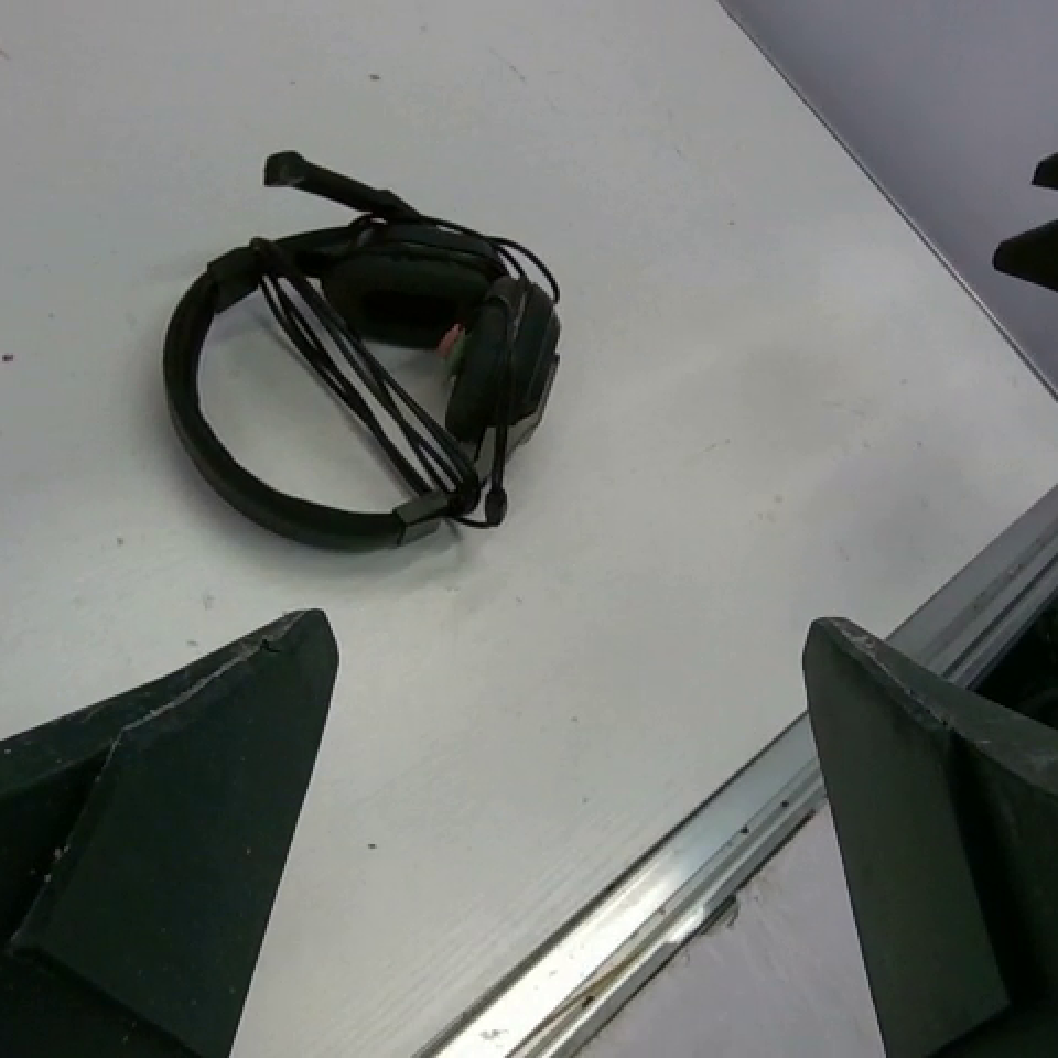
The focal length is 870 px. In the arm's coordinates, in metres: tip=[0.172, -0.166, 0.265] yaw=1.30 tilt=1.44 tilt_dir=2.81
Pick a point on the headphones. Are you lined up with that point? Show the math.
Headphones: pixel (419, 281)
Spot straight below the gripper: (328, 874)
Offset right in the image ≈ -0.010 m (measured in the arm's xy plane; from this camera angle, the point appears right of the landing spot)
Offset up in the image ≈ 0.265 m
Image right, in the arm's axes = (cos(yaw), sin(yaw)) = (cos(1.30), sin(1.30)) = (0.267, 0.964)
Image up, in the arm's axes = (-sin(yaw), cos(yaw)) = (-0.964, 0.267)
Move = offset right × image right + offset up × image up = -0.010 × (0.267, 0.964) + 0.265 × (-0.964, 0.267) = (-0.258, 0.061) m
Goal = tip + move = (0.172, -0.166) + (-0.258, 0.061) = (-0.086, -0.105) m
Length of the move = √((-0.258)² + 0.061²) = 0.265 m
Lined up (within 0.02 m)? 0.265 ≥ 0.02, so no
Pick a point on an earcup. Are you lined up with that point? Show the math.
Earcup: pixel (488, 395)
Spot straight below the gripper: (328, 874)
Offset right in the image ≈ 0.031 m
Offset up in the image ≈ 0.210 m
Image right, in the arm's axes = (cos(yaw), sin(yaw)) = (cos(1.30), sin(1.30)) = (0.267, 0.964)
Image up, in the arm's axes = (-sin(yaw), cos(yaw)) = (-0.964, 0.267)
Move = offset right × image right + offset up × image up = 0.031 × (0.267, 0.964) + 0.210 × (-0.964, 0.267) = (-0.194, 0.086) m
Goal = tip + move = (0.172, -0.166) + (-0.194, 0.086) = (-0.022, -0.080) m
Length of the move = √((-0.194)² + 0.086²) = 0.212 m
Lined up (within 0.02 m)? 0.212 ≥ 0.02, so no
